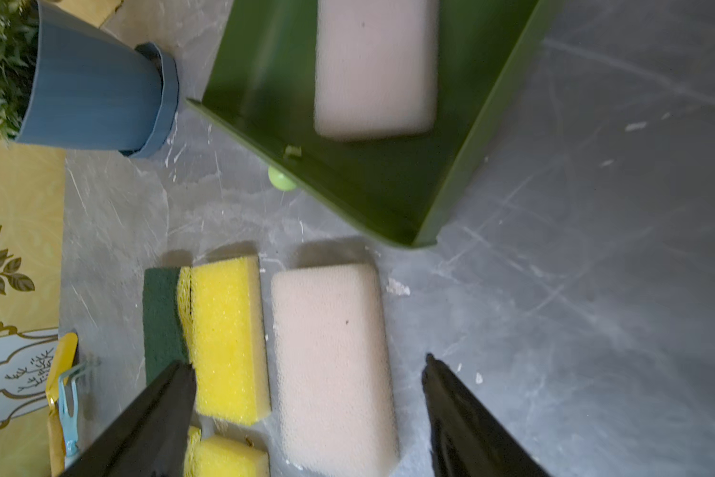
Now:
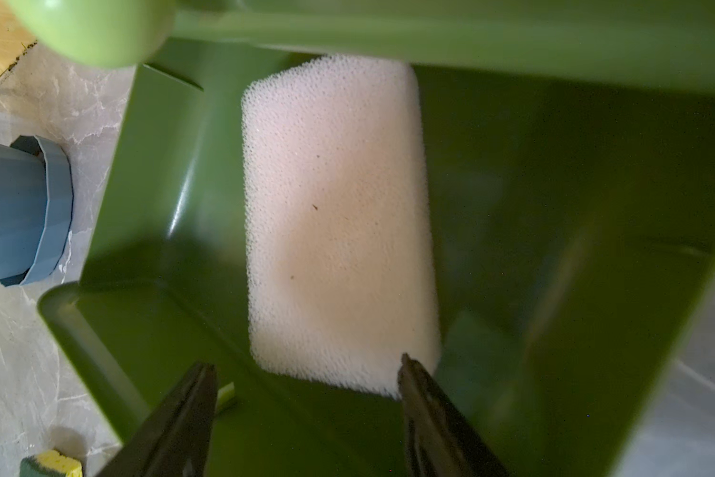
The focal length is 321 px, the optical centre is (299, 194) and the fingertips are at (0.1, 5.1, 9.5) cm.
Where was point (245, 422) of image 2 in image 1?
[305, 171]
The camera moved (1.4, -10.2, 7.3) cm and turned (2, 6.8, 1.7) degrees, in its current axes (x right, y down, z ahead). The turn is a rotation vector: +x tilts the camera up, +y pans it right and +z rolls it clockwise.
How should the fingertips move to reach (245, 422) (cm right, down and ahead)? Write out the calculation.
In image 1: (305, 171)
Lens distortion: small
Without the rotation = (305, 171) rotated by (-2, -6.8, -1.7) degrees = (266, 183)
Shift in y = 183 - 422 = -239 px
Pixels from centre = 183 - 194 = -11 px
Depth = (focal length * move down - pixels from centre * move ahead) / shift = (321 * (-10.2) - (-11) * 7.3) / (-239) = (-3274.2 - (-80.3)) / (-239) = -3193.9 / (-239) = 13.4 cm
Right of the camera ≈ -2.2 cm
Down from the camera ≈ 9.0 cm
From the fingertips = (right, down, depth) - fingertips = (-2.2, 9.0, 13.4) - (0.1, 5.1, 9.5) = (-2.3, 3.9, 3.9) cm
Between the fingers? no
